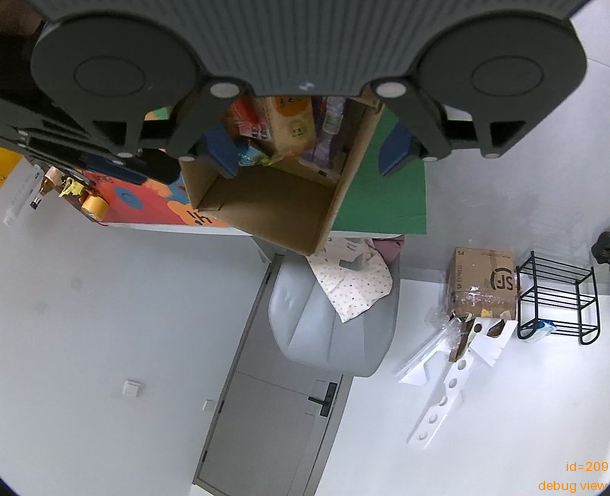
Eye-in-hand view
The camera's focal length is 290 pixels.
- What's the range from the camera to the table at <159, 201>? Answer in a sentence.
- Along the camera's viewing axis, the table at <159, 201> is 1.8 ft out.
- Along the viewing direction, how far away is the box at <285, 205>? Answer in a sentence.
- The range from the camera to the box at <285, 205> is 1.1 ft.
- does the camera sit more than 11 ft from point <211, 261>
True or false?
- false
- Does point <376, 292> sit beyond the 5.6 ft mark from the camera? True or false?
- false
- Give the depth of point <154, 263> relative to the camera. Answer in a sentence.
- Point <154, 263> is at a depth of 4.2 ft.
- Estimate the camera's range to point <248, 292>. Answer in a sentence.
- Point <248, 292> has a depth from the camera of 6.7 ft.
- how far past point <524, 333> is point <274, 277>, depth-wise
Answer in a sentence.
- The camera's distance to point <274, 277> is greater than its distance to point <524, 333> by 3.3 ft.
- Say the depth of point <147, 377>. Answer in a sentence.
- The estimated depth of point <147, 377> from the camera is 4.0 ft.
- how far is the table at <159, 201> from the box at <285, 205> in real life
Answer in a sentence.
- The distance of the box at <285, 205> from the table at <159, 201> is about 1.2 ft.
